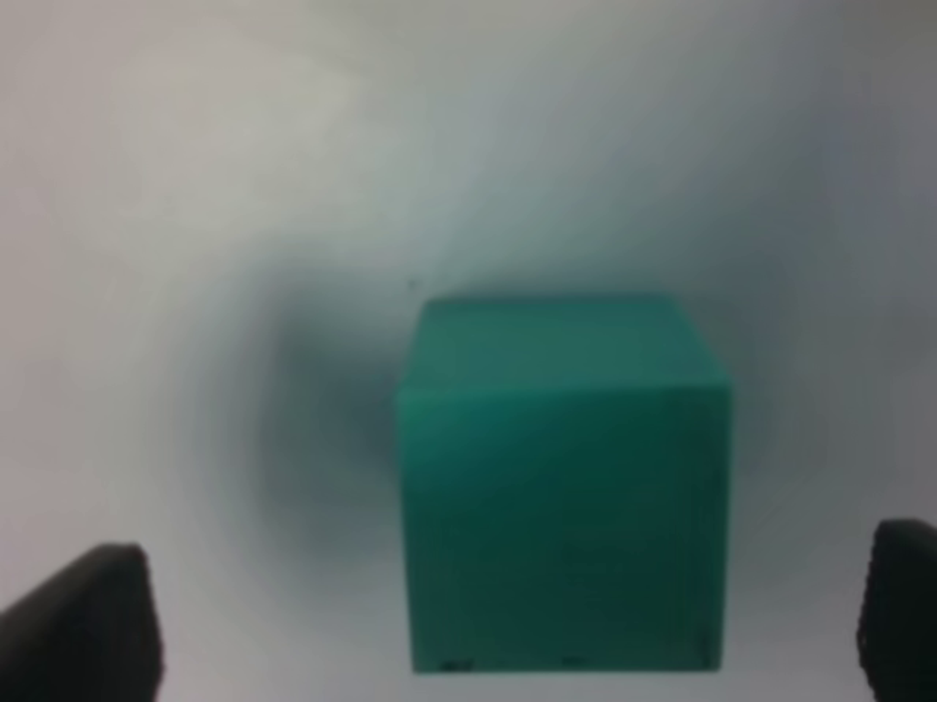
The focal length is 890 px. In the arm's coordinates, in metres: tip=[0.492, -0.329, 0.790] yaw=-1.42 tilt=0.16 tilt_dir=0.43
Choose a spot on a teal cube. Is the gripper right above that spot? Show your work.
Teal cube: at (564, 484)
Where the gripper would land: (490, 573)
Gap right in the image ~ 0.009 m
Gap up in the image ~ 0.017 m
Image right, in the arm's axes = (cos(yaw), sin(yaw)) = (cos(-1.42), sin(-1.42)) = (0.150, -0.989)
Image up, in the arm's axes = (-sin(yaw), cos(yaw)) = (0.989, 0.150)
Move = gap right * image right + gap up * image up = 0.009 * (0.150, -0.989) + 0.017 * (0.989, 0.150) = (0.018, -0.006) m
New position = tip + move = (0.492, -0.329) + (0.018, -0.006) = (0.510, -0.335) m
Length of the move = sqrt(0.018**2 + (-0.006)**2) = 0.019 m
Lined up (within 0.02 m)? 0.019 < 0.02, so yes
